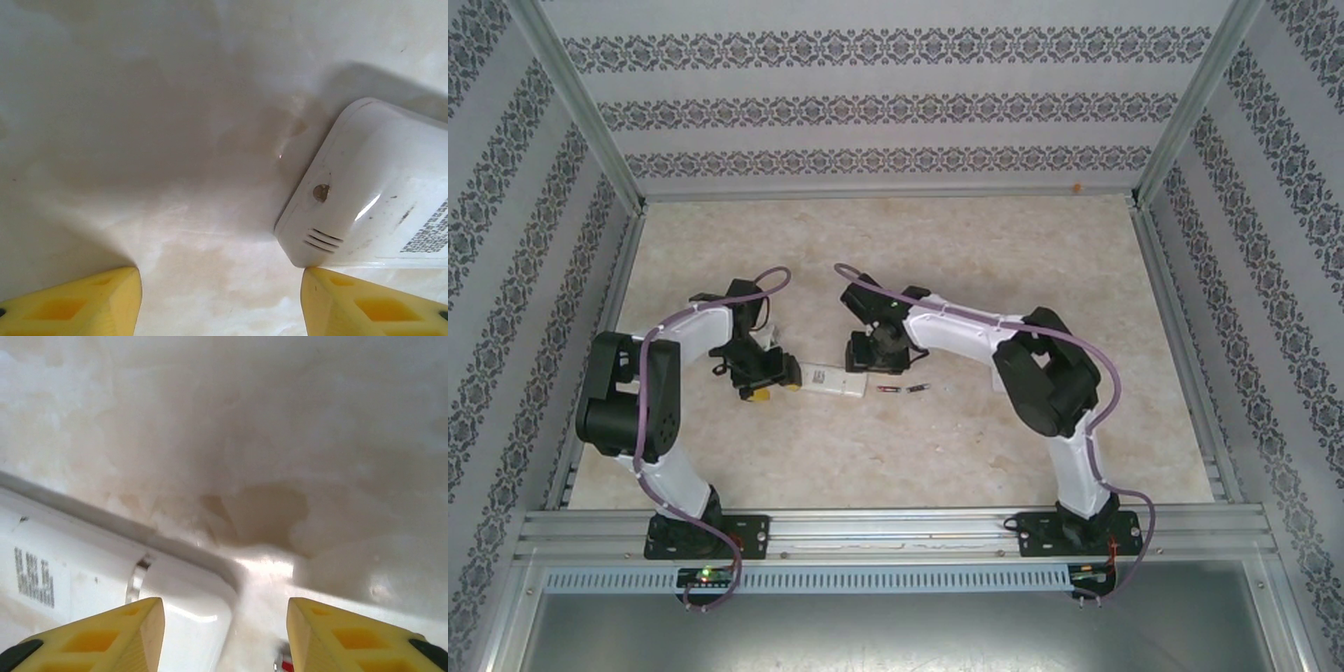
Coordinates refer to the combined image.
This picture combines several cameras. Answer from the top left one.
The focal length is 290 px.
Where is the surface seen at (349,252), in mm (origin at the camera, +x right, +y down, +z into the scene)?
(37, 25, 86)

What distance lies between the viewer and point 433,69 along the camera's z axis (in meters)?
0.082

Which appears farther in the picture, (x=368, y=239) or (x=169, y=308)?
(x=169, y=308)

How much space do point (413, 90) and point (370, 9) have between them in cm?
3.0

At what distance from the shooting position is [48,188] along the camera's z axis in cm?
6.7

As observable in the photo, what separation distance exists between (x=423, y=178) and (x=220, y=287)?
0.243ft

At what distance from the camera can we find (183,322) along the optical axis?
4.42 inches

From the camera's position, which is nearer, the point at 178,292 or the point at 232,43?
the point at 232,43

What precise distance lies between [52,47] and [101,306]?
55 mm

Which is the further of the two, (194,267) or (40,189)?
(194,267)

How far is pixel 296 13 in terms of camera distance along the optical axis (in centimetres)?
6.3

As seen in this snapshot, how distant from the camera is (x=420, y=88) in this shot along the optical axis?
8.5 cm

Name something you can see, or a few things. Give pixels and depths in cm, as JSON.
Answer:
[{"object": "remote", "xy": [388, 201], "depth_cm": 7.7}]

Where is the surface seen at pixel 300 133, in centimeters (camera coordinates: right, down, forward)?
(2.1, -0.9, 8.1)

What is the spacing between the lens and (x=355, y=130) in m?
0.075

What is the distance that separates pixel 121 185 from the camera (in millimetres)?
73

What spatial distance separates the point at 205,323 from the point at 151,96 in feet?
0.315

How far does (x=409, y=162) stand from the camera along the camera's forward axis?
0.072 m
